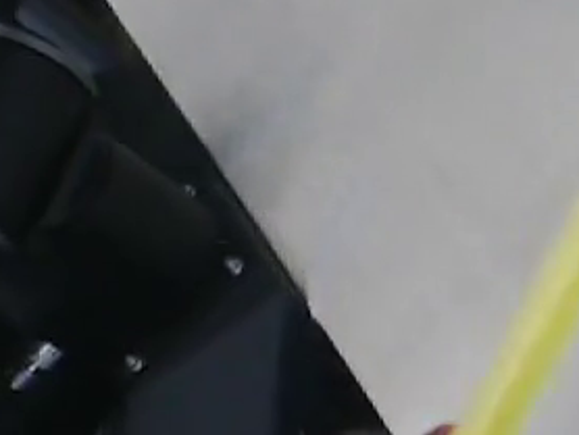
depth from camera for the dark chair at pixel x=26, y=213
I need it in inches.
18.6 inches

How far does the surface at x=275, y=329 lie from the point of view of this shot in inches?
20.2 inches

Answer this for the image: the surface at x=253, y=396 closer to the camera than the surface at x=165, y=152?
Yes

